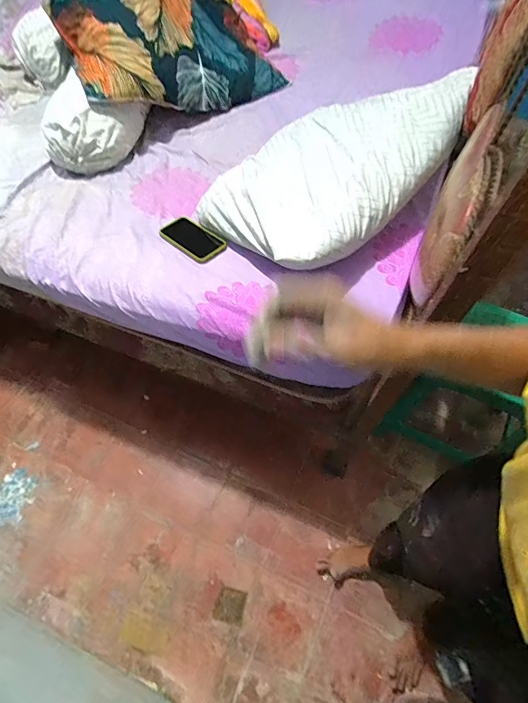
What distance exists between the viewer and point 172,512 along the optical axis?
1183mm

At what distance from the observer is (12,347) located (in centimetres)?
140.1

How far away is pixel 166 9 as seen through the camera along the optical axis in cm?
108.6

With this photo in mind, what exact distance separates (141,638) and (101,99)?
1.337 meters

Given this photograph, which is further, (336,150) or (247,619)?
(247,619)

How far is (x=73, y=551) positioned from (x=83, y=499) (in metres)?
0.137

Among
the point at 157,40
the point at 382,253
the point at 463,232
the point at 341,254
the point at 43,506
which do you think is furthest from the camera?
the point at 43,506

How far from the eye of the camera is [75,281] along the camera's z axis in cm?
86.1

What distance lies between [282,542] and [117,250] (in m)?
0.890

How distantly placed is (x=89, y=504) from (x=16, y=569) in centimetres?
23.1

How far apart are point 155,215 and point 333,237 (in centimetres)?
46.7

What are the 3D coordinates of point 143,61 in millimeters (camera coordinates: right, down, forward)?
(-298, -718, 1006)

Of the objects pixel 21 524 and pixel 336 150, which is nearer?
pixel 336 150

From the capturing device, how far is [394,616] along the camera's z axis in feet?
3.496

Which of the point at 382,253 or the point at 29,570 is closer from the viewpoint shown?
the point at 382,253

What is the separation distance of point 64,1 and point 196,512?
140.2 centimetres

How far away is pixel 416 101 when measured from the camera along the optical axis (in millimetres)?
836

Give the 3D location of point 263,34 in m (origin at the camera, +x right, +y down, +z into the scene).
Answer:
(-0.003, -1.034, 1.323)

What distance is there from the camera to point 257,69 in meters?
1.184

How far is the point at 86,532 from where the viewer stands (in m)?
1.160

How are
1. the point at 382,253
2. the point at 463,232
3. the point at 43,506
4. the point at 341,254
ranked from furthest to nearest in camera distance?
1. the point at 43,506
2. the point at 382,253
3. the point at 341,254
4. the point at 463,232

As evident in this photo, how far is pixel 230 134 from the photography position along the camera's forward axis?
1146mm

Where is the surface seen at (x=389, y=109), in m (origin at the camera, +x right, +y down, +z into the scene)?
(0.258, -0.498, 0.835)
